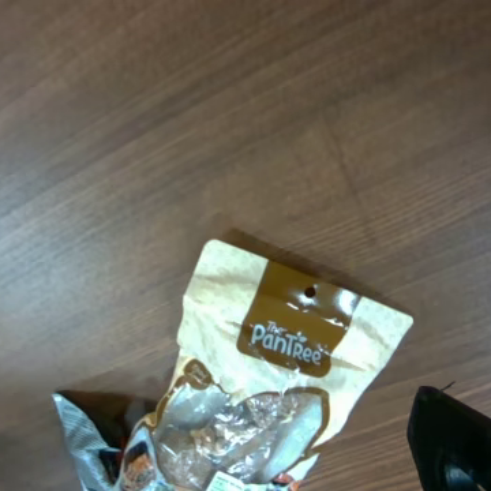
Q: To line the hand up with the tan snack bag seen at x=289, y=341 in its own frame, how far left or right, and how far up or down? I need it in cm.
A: The in-plane displacement from the gripper axis to the tan snack bag seen at x=289, y=341 amounts to 6.2 centimetres to the right and 11.2 centimetres down.
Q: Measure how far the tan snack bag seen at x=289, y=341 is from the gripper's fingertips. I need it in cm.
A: Straight-line range from the fingertips to the tan snack bag seen at x=289, y=341: 21.4 centimetres.
